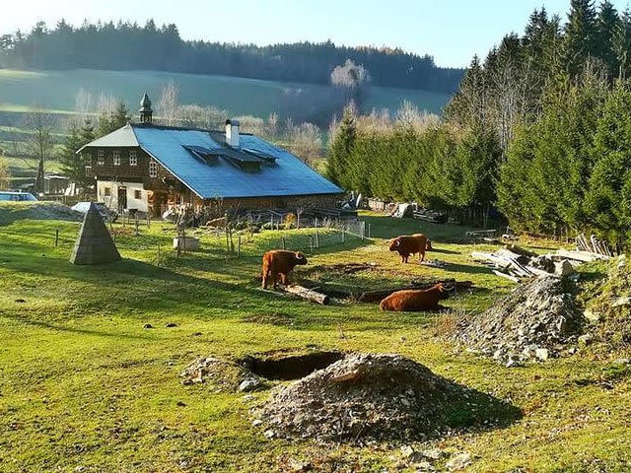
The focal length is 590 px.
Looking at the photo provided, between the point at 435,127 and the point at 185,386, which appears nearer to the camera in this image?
the point at 185,386

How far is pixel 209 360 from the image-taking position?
11246 millimetres

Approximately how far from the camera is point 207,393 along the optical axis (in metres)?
10.1

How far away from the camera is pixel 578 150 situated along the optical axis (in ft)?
97.6

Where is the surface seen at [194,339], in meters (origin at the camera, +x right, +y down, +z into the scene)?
(-2.84, 2.43, 13.97)

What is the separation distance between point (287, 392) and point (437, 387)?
234 centimetres

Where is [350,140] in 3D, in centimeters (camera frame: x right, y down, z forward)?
(345, -945, 5804)

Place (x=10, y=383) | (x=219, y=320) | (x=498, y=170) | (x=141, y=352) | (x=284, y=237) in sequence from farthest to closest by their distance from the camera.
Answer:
(x=498, y=170)
(x=284, y=237)
(x=219, y=320)
(x=141, y=352)
(x=10, y=383)

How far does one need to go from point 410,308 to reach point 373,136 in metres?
40.9

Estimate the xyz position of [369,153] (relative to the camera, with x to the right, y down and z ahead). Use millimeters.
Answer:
(4955, -7676, 54349)

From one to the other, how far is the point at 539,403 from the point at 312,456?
363 cm

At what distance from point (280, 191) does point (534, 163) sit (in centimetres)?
1777

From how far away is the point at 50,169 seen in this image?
73988 millimetres

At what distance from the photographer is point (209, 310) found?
17.5 m

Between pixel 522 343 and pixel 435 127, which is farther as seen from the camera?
pixel 435 127

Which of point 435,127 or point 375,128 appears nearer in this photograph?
point 435,127

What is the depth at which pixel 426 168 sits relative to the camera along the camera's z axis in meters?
45.8

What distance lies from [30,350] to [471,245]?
23.0 meters

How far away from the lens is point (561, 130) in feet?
101

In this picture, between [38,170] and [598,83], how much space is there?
52.2 metres

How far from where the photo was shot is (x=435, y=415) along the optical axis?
865 centimetres

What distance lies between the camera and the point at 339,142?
58182 millimetres

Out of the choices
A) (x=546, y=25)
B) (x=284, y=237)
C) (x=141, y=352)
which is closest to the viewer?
(x=141, y=352)
